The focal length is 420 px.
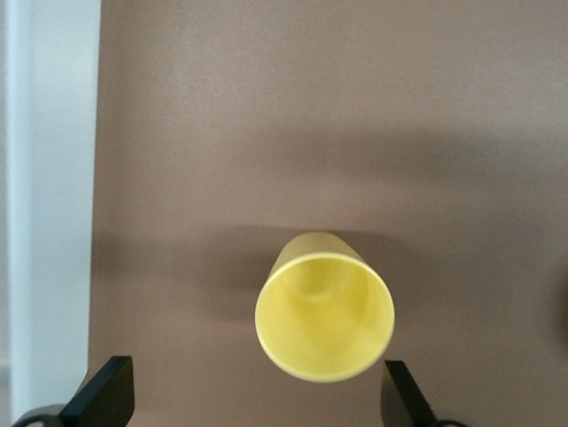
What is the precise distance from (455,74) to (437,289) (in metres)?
0.153

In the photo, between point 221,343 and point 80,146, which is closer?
point 80,146

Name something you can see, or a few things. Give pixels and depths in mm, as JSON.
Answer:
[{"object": "cup", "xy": [325, 322], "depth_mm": 292}]

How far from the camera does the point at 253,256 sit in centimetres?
31.0

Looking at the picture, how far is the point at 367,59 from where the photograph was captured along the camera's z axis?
0.912 feet

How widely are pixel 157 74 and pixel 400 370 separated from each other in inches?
9.34

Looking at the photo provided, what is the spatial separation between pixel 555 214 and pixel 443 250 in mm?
83

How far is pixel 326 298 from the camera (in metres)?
0.313

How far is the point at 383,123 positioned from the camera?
0.942 feet

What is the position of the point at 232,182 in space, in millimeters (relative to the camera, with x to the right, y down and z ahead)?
(-36, -21, 297)

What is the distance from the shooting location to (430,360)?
328 mm

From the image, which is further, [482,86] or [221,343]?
[221,343]

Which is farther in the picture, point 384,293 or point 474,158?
point 474,158

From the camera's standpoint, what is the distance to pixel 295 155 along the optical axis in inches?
11.52

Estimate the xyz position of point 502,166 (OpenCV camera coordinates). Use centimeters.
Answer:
(15.2, -3.3, 29.3)

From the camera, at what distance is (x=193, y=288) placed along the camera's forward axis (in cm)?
31.6

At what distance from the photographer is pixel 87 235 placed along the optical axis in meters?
0.298

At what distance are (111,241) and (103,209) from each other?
25 mm
